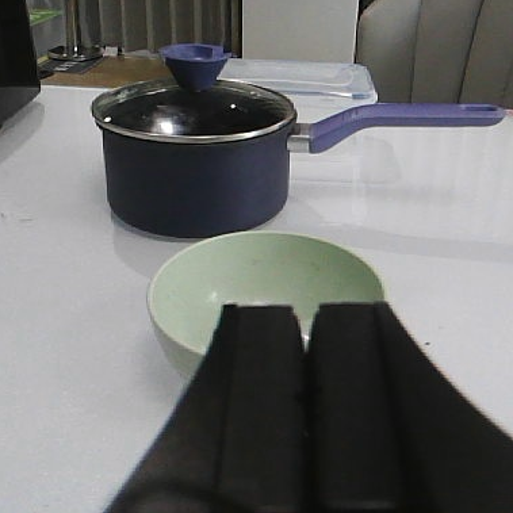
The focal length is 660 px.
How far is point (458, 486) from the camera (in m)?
0.072
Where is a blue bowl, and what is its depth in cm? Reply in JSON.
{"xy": [194, 64], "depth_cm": 54.0}
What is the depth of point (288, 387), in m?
0.093
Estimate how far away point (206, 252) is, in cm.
43.0
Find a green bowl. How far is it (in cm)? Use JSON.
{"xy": [260, 267], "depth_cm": 44.8}
